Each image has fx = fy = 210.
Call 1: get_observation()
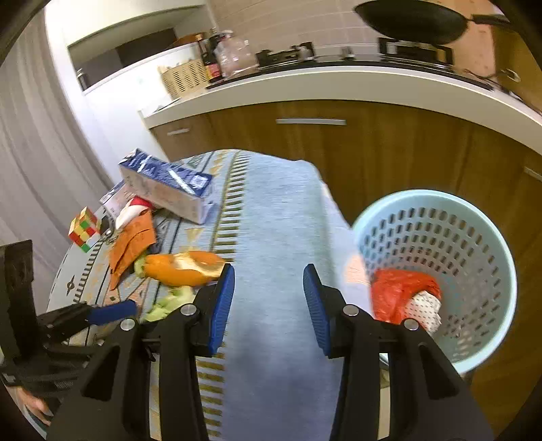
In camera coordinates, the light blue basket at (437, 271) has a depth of twelve inches.
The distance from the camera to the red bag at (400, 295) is twelve inches.
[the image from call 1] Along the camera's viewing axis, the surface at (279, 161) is twelve inches out.
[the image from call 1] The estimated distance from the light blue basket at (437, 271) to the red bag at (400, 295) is four inches.
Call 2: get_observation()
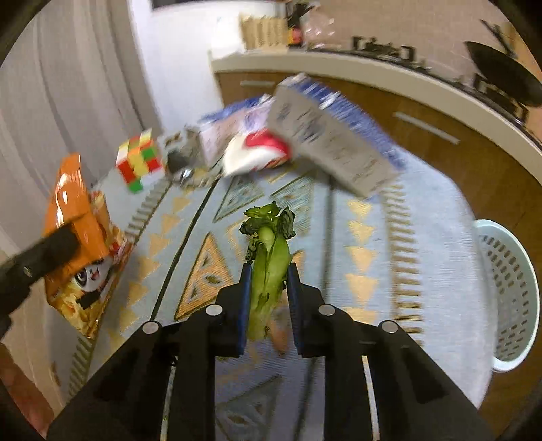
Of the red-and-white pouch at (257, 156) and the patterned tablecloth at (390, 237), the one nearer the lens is the patterned tablecloth.
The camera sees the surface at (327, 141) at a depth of seven inches.
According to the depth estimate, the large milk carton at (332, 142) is seven inches from the camera.
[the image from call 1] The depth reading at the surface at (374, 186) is fifteen inches.
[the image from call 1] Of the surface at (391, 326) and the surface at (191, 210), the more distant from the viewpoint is the surface at (191, 210).
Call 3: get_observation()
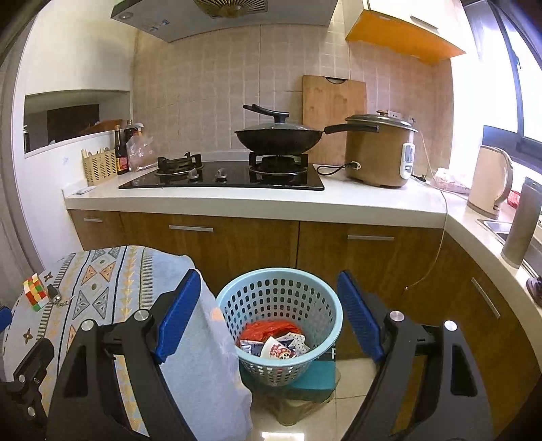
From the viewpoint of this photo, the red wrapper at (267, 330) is twenty inches away.
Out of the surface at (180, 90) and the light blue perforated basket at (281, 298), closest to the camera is the light blue perforated basket at (281, 298).
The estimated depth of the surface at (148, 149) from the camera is thirty-nine inches.
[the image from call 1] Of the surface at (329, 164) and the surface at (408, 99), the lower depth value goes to the surface at (408, 99).
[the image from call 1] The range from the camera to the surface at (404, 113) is ten inches.
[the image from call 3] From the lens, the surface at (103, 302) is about twelve inches away.
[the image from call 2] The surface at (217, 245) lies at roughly seven inches from the camera.
